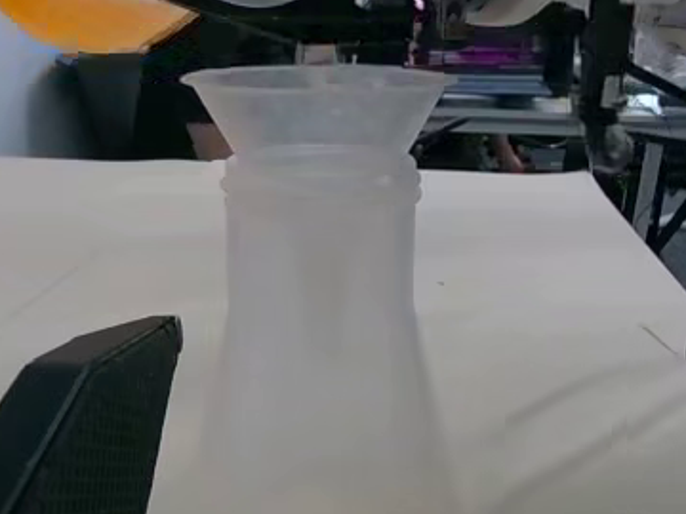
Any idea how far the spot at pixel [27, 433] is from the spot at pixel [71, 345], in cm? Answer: I get 2.1 centimetres.
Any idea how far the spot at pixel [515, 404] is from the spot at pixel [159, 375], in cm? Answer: I get 26.1 centimetres.
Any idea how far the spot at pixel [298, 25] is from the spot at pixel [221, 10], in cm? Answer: I get 2.1 centimetres.
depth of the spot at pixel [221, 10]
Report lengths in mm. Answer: Around 202 millimetres.
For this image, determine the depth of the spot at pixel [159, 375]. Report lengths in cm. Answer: That's 9.4 centimetres.
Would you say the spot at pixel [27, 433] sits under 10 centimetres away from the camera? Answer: Yes
